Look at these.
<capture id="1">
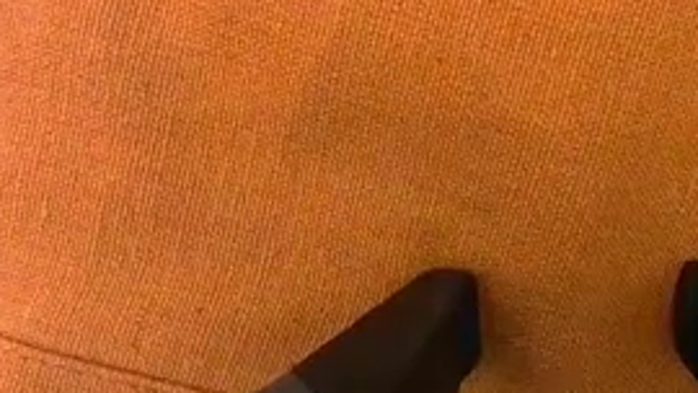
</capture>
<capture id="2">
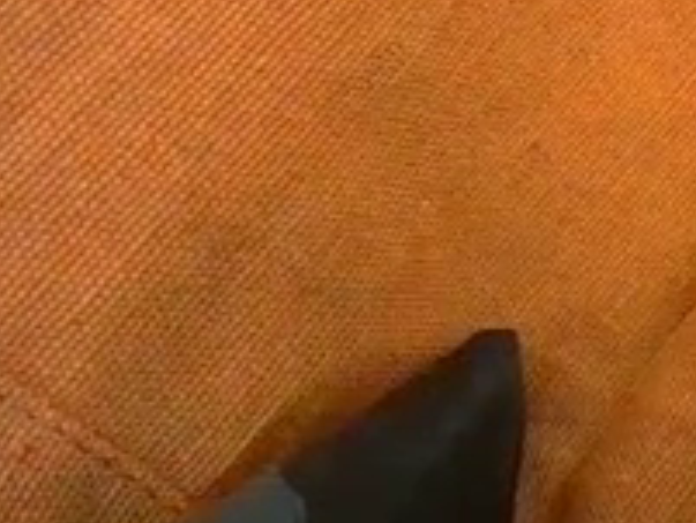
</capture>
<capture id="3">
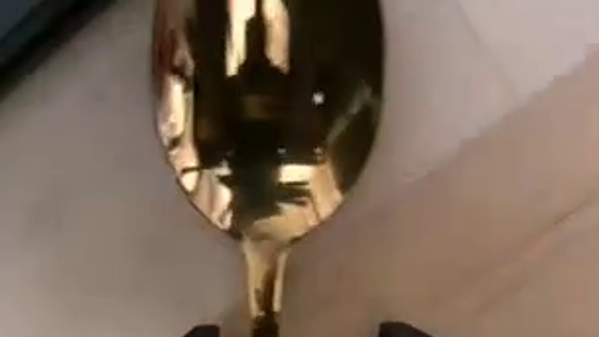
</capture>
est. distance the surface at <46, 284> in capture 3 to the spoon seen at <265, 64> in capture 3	5 cm
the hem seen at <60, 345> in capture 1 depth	13 cm
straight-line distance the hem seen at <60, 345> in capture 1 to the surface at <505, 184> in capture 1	7 cm
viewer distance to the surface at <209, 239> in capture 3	10 cm
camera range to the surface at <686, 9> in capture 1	10 cm
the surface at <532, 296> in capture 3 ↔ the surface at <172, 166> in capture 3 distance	6 cm
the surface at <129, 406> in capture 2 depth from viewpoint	10 cm
